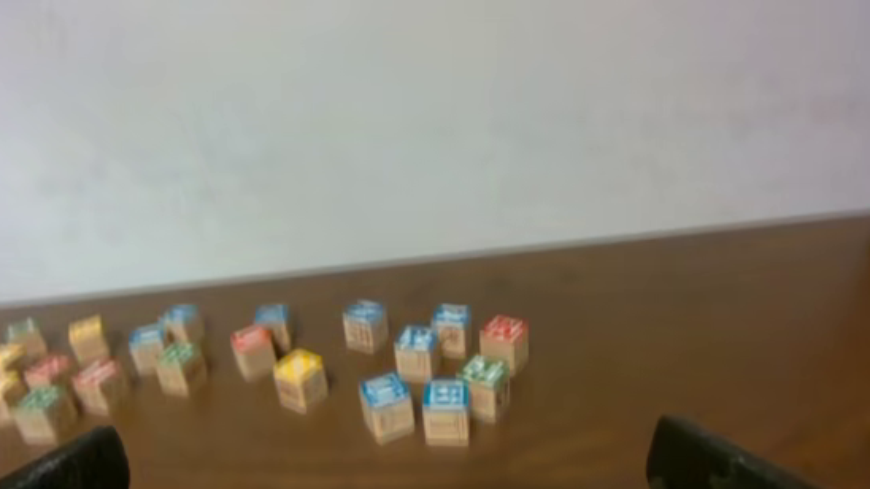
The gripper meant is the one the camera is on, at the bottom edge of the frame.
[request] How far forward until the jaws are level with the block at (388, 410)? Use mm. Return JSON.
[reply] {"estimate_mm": 215}
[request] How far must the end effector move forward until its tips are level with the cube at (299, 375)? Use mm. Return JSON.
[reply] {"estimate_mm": 260}
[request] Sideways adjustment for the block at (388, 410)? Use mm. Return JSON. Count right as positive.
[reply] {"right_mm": 6}
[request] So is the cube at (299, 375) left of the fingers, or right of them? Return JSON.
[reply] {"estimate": "left"}
